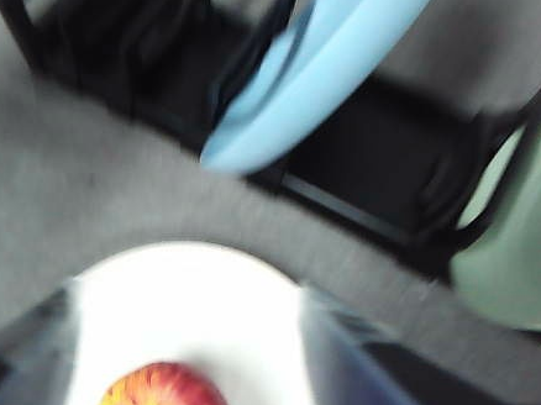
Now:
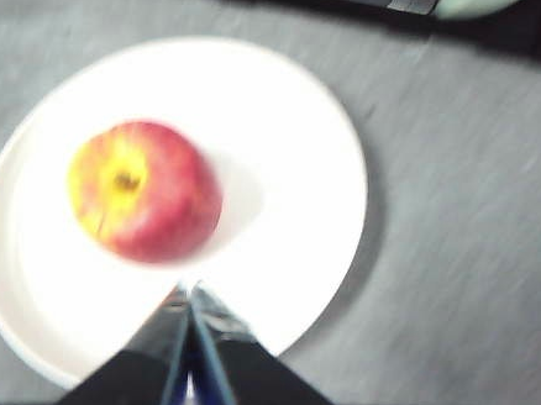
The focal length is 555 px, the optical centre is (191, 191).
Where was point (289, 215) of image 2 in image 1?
out of view
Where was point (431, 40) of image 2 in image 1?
[439, 282]
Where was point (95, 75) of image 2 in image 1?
[122, 264]
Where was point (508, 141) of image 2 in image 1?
out of view
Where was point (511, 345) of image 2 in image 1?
out of view
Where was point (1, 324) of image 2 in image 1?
out of view
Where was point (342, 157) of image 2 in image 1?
out of view
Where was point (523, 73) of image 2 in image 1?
[515, 339]
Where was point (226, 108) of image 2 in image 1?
[244, 320]
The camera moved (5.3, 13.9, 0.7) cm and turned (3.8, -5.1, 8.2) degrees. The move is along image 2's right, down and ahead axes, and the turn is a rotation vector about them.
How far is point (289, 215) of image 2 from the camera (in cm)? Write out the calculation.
Match in image 1: out of view, so can't triangulate
Depth by eye ≈ 28.0 cm
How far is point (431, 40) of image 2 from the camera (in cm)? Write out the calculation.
Match in image 1: (439, 282)
Lens distortion: small
Corrected for the turn = (439, 282) rotated by (-3.8, 5.1, -8.2) degrees = (518, 283)
Shift in y = 283 − 40 = 243 px
Pixels from centre = 283 − 191 = 92 px
Depth = (focal length × move down − pixels from centre × move ahead) ÷ shift = (555 × 13.9 − 92 × 0.7) ÷ 243 = (7714.5 − 64.4) ÷ 243 = 7650.1 ÷ 243 = 31.5 cm
